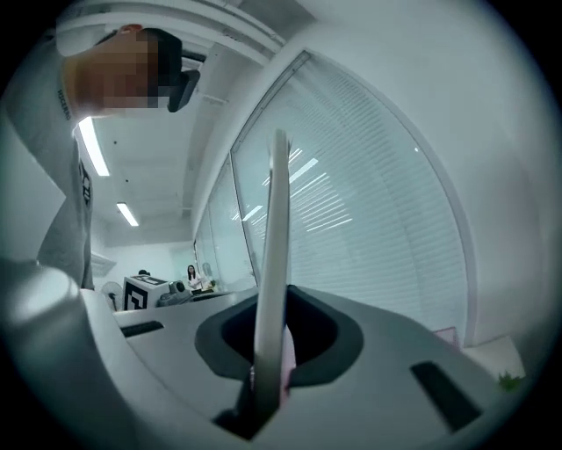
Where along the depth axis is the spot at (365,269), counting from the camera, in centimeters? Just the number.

40.6

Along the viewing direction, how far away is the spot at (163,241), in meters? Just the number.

3.759

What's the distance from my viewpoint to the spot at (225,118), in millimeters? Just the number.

1328

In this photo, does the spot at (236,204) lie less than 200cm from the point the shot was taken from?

yep

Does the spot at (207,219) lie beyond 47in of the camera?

yep

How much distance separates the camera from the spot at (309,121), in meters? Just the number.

0.542

